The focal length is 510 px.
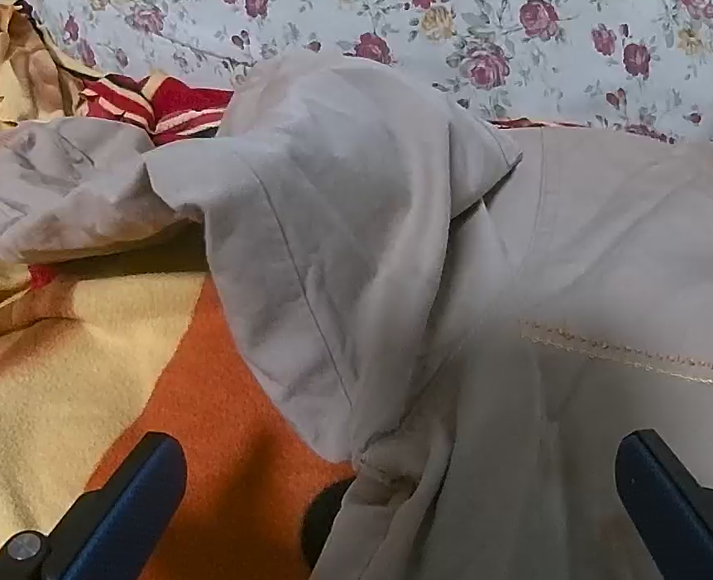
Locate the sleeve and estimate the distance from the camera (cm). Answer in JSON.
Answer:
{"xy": [327, 243], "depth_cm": 12.9}

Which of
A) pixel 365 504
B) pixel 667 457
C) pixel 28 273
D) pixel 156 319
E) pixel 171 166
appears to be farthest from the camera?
pixel 28 273

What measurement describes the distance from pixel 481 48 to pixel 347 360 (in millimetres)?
244

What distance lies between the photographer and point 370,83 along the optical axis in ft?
0.505

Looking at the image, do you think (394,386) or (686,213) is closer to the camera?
(394,386)

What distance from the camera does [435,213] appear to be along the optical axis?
15.4 cm

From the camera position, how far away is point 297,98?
0.133 meters

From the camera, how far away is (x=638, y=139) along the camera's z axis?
0.253 meters

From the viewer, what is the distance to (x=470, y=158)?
0.647 ft

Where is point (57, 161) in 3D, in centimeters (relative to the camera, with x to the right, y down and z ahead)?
(-18.3, -7.6, 26.4)

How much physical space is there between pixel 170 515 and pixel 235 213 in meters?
0.067

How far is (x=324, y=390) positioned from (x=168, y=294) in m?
0.088

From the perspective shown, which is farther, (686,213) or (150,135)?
(150,135)

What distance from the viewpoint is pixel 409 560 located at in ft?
0.362

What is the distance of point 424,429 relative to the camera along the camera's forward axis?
0.136 m

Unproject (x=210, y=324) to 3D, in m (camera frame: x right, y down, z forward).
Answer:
(-0.057, 0.013, 0.192)

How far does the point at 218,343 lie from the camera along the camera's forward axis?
0.186 metres
